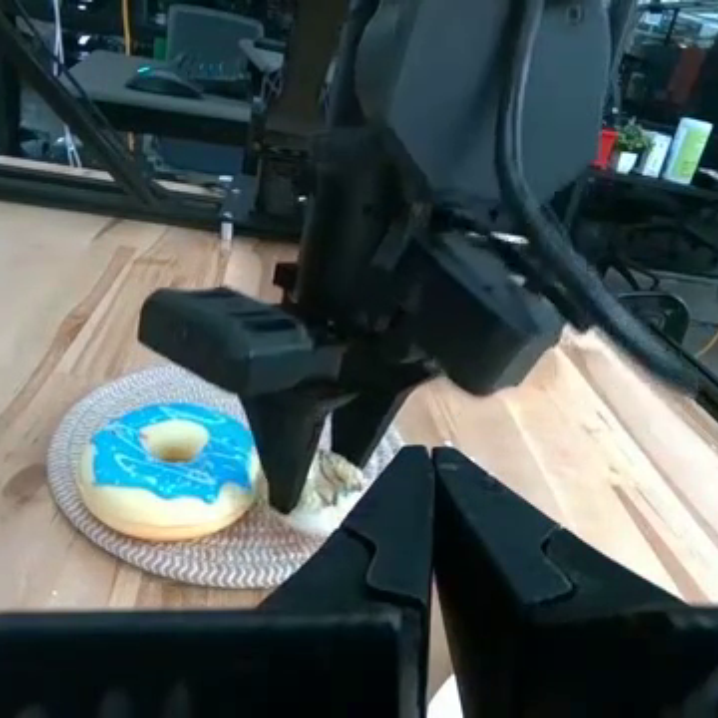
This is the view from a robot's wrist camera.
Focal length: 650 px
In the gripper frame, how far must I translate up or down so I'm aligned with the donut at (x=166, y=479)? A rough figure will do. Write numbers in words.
Down: ten centimetres.
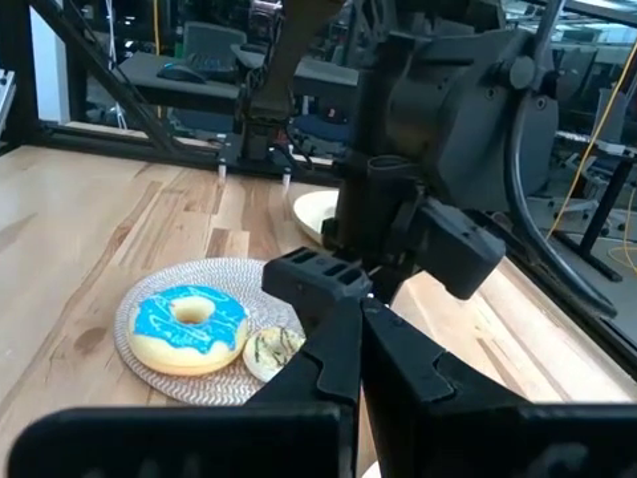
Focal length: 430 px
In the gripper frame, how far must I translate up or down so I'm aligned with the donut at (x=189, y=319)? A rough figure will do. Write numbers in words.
Down: eleven centimetres.
